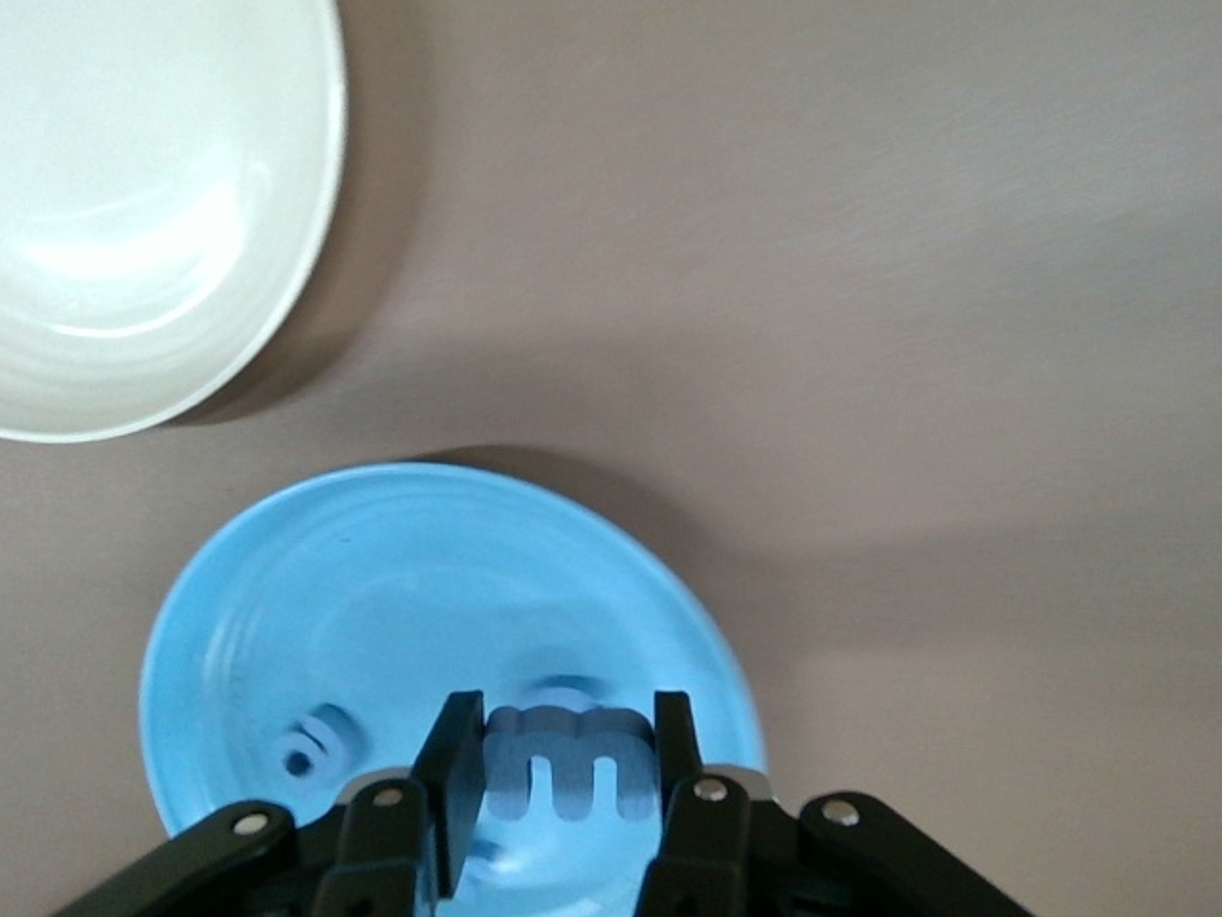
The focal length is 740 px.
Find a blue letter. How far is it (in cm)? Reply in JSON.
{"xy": [566, 757], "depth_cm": 15.0}
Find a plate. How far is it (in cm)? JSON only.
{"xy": [344, 591], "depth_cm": 24.4}
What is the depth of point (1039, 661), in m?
0.227
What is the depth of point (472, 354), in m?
0.227
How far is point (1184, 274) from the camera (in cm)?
20.0
